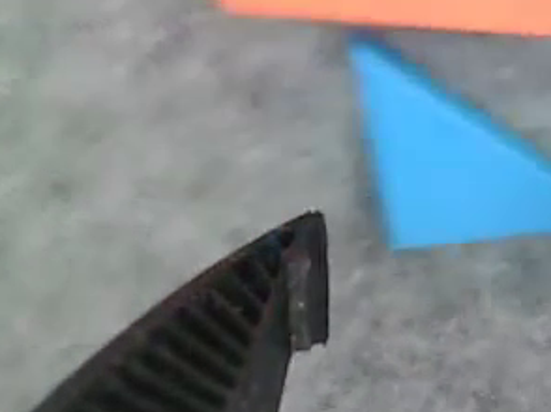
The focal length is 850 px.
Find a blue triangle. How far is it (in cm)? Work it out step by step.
Location: (460, 178)
Endpoints: (402, 248), (490, 118)
Size in the image = √((490 − 402)² + (248 − 118)²) = 157 px
Real size ≈ 2.6 cm
Depth = focal length × real size ÷ size in the image = 850 × 2.6 ÷ 157 = 14.1 cm
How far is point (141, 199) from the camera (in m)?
0.14
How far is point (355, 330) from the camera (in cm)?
15.7
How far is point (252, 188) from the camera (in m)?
0.14
